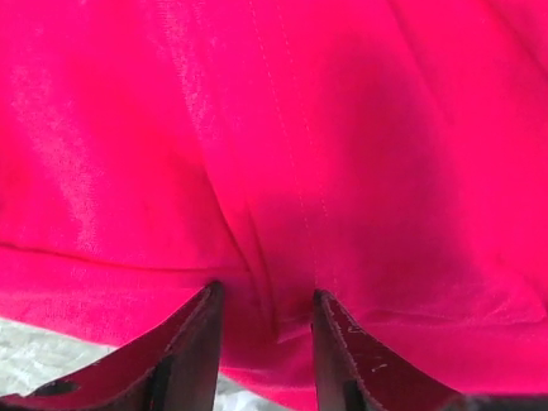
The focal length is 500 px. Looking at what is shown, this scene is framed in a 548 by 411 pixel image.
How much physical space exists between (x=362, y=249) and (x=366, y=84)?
0.168 feet

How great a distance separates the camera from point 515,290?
0.517 feet

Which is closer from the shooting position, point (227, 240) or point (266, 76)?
point (266, 76)

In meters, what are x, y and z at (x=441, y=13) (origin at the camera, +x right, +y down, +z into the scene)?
(0.044, -0.051, 0.133)

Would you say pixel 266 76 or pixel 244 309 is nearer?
pixel 266 76

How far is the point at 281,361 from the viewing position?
16.2 centimetres

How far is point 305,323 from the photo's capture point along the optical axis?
0.16 m

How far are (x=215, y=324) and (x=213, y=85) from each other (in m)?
0.07

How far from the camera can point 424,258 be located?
15.5cm

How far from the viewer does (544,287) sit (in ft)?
0.53

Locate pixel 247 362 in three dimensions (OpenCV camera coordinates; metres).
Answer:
(-0.009, 0.052, 0.162)

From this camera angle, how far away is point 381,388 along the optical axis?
2.93 inches

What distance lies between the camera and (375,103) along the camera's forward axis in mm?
140

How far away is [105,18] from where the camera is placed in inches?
5.42

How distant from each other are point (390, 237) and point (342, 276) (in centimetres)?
2.0

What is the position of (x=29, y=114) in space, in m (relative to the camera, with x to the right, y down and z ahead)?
(-0.071, -0.026, 0.147)

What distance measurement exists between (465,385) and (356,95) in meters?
0.12

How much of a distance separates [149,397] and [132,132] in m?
0.09

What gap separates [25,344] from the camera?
185 mm
